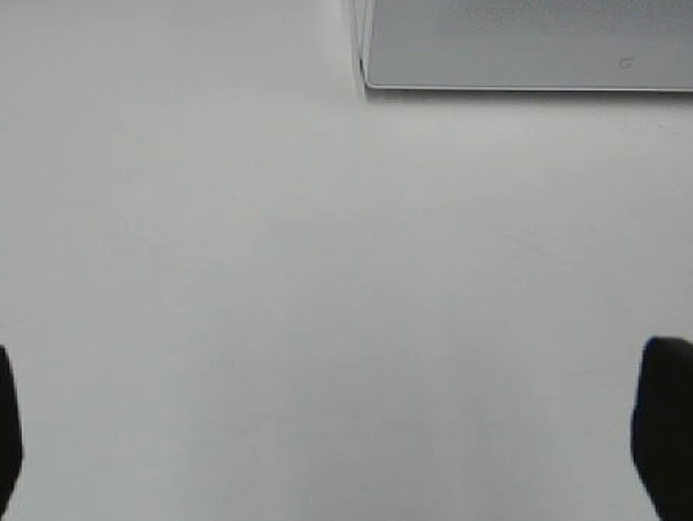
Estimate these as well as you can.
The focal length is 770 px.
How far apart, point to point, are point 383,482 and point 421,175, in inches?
That's roughly 8 inches.

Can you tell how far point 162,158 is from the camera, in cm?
Estimated at 49 centimetres.

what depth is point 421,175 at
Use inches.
19 inches from the camera.

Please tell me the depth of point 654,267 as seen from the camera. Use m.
The camera is 0.45 metres from point 654,267.

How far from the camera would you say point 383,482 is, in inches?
I'd estimate 15 inches.

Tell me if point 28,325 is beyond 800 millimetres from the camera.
no

